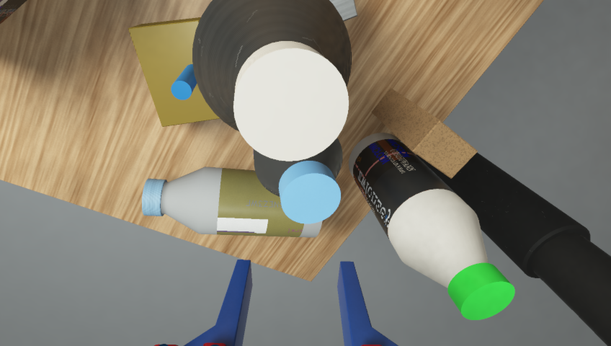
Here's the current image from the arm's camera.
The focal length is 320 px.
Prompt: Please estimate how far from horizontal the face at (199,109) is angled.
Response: 0 degrees.

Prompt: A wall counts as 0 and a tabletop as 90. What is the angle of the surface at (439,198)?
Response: 0 degrees.

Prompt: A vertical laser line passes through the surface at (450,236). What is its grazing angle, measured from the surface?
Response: 25 degrees.

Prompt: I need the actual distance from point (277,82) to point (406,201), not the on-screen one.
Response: 15.7 cm.

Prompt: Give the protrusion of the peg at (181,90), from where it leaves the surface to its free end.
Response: 4.6 cm.

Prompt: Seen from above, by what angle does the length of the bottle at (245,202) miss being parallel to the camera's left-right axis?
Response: 10 degrees.

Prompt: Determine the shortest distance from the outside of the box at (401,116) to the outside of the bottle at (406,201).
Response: 0.5 cm.

